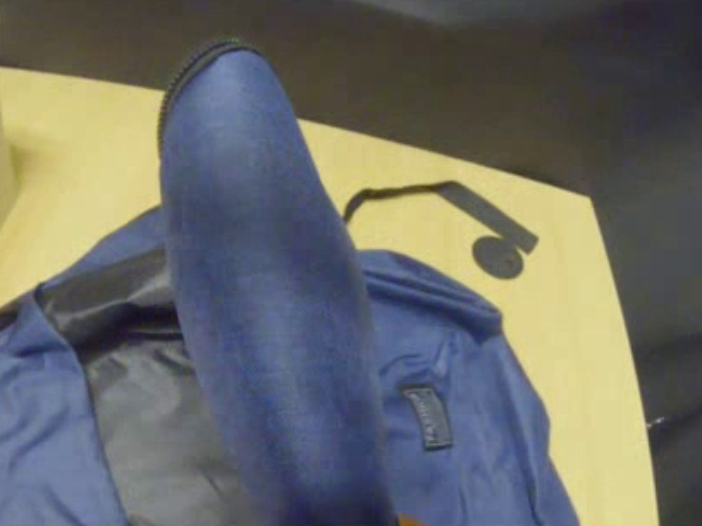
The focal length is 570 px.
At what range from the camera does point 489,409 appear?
367mm

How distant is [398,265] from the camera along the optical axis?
43.8cm

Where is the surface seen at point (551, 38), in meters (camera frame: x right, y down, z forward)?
(0.180, -0.237, 0.461)

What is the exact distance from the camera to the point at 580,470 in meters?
0.40

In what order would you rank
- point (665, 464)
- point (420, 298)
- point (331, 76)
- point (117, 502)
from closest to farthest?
point (117, 502), point (420, 298), point (331, 76), point (665, 464)

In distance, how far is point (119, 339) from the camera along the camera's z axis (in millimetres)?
345

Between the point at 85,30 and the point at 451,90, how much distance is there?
0.39 metres

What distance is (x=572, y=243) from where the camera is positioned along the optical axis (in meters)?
0.59

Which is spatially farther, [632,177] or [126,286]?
[632,177]

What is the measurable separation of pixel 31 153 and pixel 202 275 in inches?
19.48

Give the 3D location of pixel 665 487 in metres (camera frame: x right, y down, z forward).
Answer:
(0.535, 0.418, 0.783)

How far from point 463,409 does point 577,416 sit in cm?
14.4

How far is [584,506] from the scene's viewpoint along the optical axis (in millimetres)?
382

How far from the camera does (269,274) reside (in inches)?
4.37

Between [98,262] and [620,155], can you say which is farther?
[620,155]

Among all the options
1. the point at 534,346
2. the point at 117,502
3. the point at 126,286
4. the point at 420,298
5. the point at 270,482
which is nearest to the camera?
the point at 270,482

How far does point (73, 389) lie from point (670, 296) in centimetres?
70.8

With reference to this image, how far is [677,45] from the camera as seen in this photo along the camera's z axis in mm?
433

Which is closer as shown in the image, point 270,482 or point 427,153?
point 270,482

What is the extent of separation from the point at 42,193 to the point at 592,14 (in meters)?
0.53

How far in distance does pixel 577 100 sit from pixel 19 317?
535 mm

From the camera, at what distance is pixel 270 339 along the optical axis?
0.11 meters

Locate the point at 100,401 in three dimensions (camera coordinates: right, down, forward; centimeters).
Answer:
(-15.8, 9.5, 32.2)
